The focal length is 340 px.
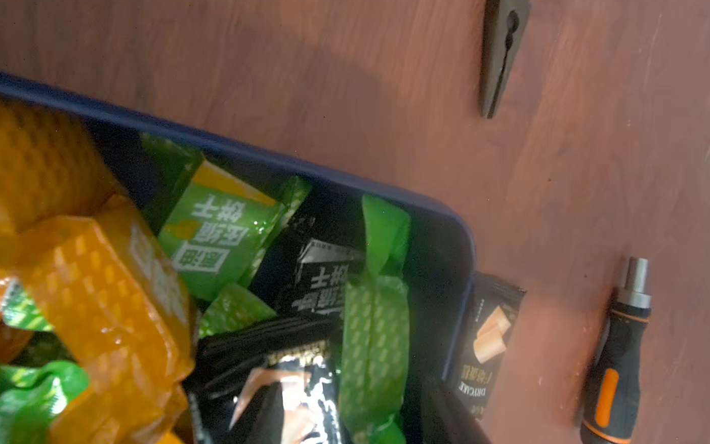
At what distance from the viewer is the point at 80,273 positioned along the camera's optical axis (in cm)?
9.2

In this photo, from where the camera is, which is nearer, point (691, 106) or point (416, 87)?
point (416, 87)

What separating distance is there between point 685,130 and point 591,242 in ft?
0.472

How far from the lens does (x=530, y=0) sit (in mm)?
185

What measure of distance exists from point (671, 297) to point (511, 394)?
0.737 ft

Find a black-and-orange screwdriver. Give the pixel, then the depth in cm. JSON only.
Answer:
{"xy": [614, 363], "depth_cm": 27.9}

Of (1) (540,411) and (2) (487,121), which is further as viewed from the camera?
(1) (540,411)

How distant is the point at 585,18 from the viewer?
20.8 cm

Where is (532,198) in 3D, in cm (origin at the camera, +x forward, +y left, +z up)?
(22.2, -11.7, 1.5)

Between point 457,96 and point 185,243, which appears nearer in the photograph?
point 185,243

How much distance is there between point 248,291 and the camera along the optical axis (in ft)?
0.409

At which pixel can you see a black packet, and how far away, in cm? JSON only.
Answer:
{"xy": [303, 414], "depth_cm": 11.9}

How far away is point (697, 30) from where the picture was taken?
0.267 metres

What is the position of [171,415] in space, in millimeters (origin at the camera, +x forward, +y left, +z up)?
(109, 56, -55)

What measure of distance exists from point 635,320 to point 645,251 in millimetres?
65

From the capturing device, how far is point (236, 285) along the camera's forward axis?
0.405 ft

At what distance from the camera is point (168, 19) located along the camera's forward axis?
4.59 inches

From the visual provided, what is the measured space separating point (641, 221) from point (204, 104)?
1.132 feet

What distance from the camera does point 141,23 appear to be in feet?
0.373
